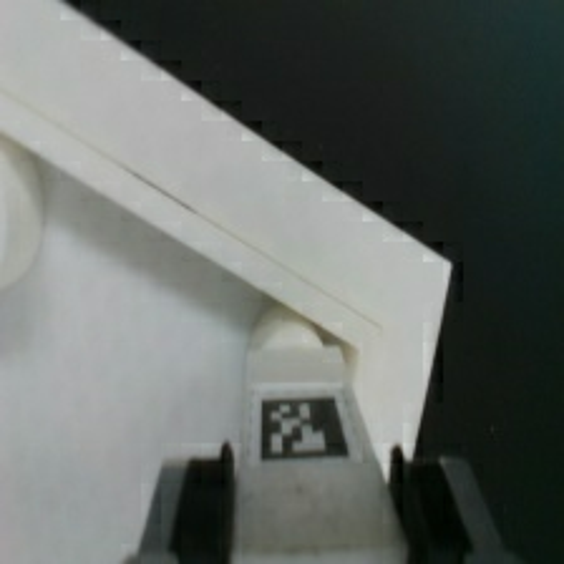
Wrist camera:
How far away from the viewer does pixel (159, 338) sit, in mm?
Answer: Estimated at 159 mm.
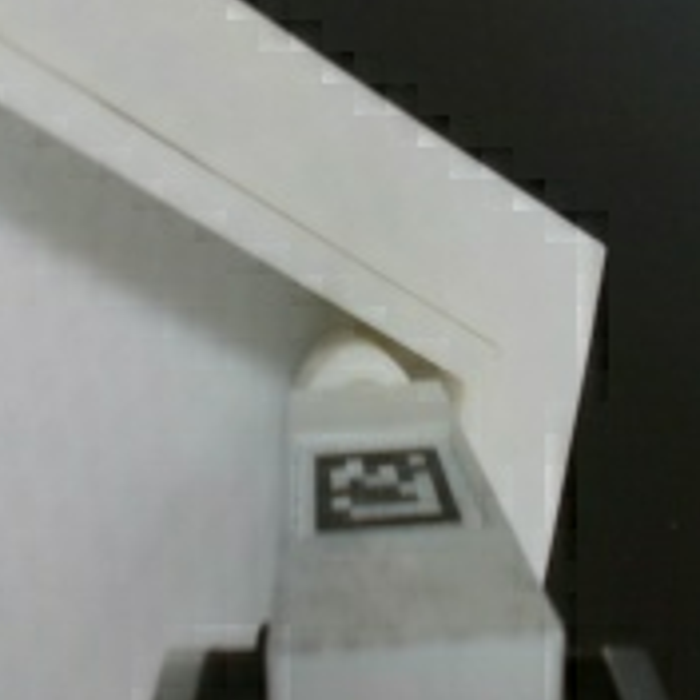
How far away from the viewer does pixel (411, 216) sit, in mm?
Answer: Estimated at 137 mm.
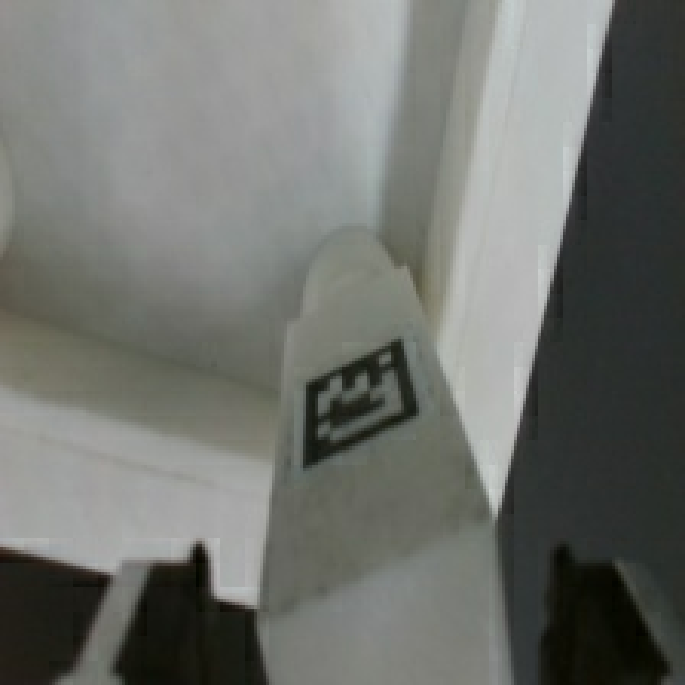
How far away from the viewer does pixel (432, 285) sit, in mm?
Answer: Estimated at 138 mm.
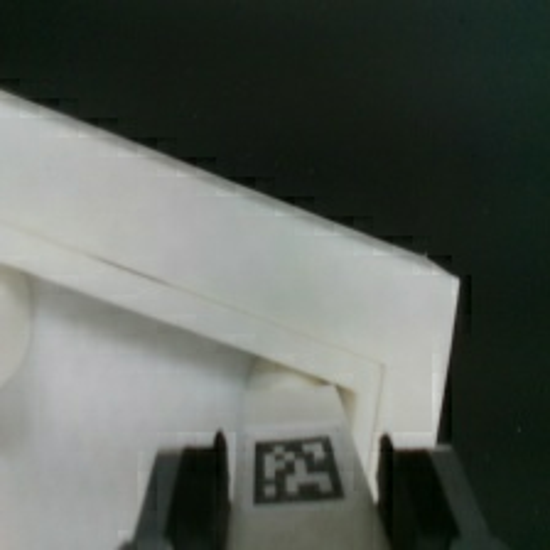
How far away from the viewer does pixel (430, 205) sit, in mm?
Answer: Estimated at 149 mm.
